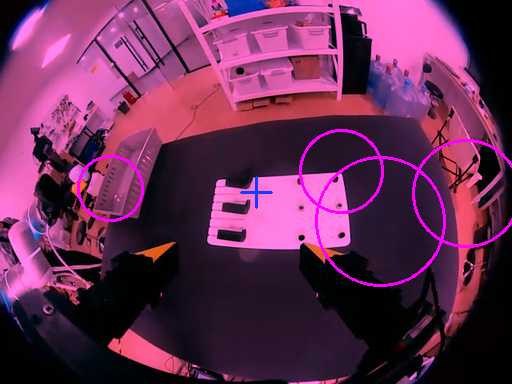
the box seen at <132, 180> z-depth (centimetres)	43
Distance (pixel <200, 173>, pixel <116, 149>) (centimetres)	45
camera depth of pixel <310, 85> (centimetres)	136
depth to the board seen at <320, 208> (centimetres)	31
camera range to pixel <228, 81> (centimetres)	150
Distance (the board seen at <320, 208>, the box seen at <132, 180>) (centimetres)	51
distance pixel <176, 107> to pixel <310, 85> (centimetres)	188
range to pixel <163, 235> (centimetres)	40
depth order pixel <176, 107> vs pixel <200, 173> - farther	pixel <176, 107>
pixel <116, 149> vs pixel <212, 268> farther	pixel <116, 149>
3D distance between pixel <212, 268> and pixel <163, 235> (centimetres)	17
